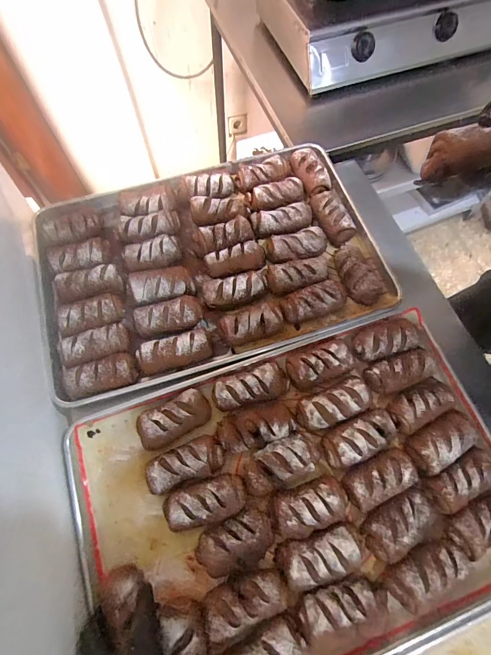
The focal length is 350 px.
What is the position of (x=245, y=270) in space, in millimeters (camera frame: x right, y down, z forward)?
(0, -104, 632)

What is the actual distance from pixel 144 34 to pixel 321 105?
1.932ft

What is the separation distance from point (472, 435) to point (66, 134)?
1.521 metres

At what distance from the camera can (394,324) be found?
0.579 metres

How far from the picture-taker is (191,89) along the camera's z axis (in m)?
1.142

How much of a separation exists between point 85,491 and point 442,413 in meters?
0.537

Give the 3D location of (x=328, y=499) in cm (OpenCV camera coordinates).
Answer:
(11.2, 23.3, 47.9)

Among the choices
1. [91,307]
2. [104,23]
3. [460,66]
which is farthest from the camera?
[104,23]

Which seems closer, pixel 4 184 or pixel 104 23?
pixel 104 23

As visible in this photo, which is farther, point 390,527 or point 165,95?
point 165,95

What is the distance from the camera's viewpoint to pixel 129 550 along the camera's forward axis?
470 mm

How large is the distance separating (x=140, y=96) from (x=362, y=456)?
4.215ft

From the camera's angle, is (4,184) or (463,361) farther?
(4,184)

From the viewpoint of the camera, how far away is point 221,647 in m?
0.423

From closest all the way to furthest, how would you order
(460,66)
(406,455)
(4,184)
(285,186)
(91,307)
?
1. (406,455)
2. (91,307)
3. (285,186)
4. (460,66)
5. (4,184)

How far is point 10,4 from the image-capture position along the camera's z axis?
93.5cm

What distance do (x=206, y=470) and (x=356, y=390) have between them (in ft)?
0.822

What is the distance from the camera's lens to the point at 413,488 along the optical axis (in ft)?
1.632

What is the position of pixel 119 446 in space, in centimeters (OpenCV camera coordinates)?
(-19.0, 18.0, 53.2)

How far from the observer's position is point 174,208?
2.172 ft

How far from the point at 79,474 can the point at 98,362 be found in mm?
165

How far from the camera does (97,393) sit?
534mm

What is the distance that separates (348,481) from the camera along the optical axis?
49.4cm
